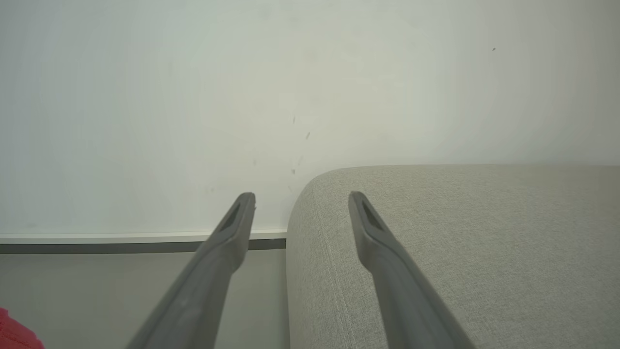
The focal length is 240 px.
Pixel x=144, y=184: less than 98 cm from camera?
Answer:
Yes
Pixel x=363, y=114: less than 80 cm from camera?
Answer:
Yes
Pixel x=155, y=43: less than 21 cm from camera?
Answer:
No
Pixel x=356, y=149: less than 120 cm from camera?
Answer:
Yes
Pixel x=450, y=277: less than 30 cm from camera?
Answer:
Yes
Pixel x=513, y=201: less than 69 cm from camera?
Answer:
Yes
